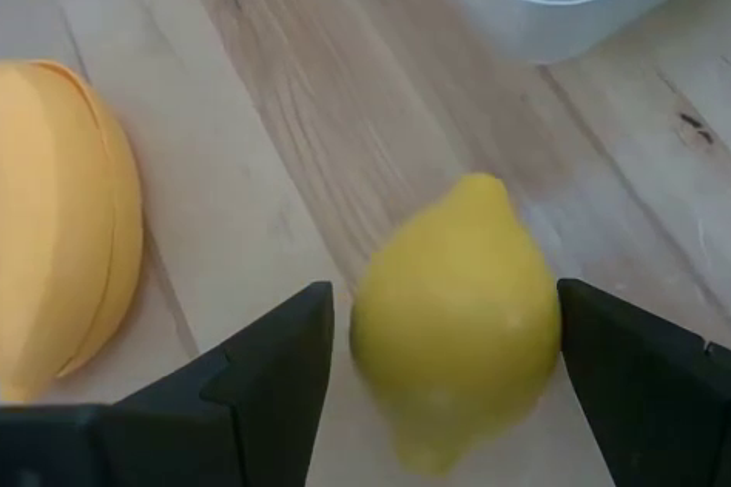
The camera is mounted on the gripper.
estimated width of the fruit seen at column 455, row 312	1.7 in.
